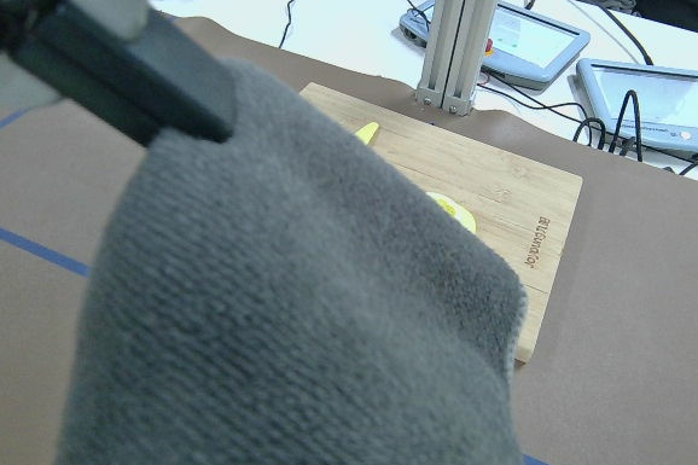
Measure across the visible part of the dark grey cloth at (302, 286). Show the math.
Physical size: about 11.3 cm
Endpoints: (89, 286), (521, 286)
Size in pixels = 521 - 89 = 432 px
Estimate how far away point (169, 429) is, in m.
0.11
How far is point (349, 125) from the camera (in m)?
0.61
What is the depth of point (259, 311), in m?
0.12
